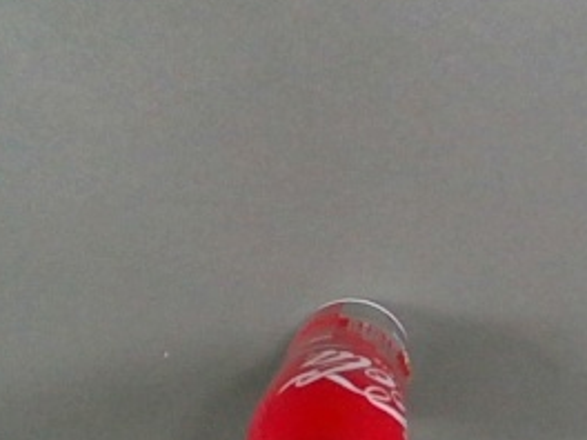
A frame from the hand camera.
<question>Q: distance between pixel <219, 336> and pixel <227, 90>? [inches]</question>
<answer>It comes to 4.2 in.</answer>
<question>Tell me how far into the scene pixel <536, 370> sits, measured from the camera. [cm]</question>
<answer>Maybe 36.7 cm.</answer>
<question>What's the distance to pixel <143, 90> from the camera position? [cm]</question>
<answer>The depth is 37.4 cm.</answer>
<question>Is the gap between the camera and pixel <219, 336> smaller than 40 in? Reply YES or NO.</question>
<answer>YES</answer>
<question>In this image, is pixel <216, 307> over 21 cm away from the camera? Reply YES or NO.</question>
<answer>YES</answer>
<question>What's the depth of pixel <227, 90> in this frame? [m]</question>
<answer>Pixel <227, 90> sits about 0.369 m away.</answer>
